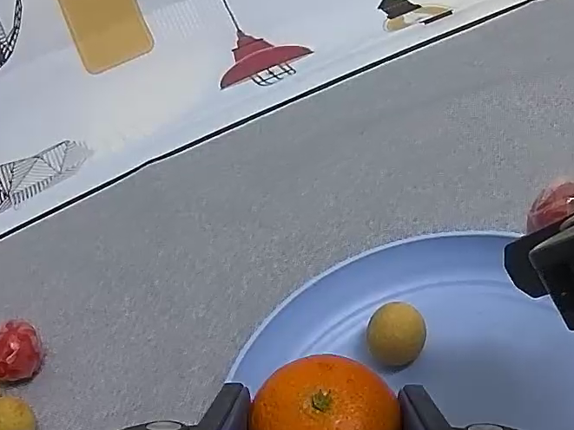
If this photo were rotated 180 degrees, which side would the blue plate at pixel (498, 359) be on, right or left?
Left.
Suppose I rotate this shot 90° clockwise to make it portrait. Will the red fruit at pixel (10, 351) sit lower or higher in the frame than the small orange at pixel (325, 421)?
Higher.
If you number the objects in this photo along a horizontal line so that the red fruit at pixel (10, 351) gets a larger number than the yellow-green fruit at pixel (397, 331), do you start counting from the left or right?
Right.
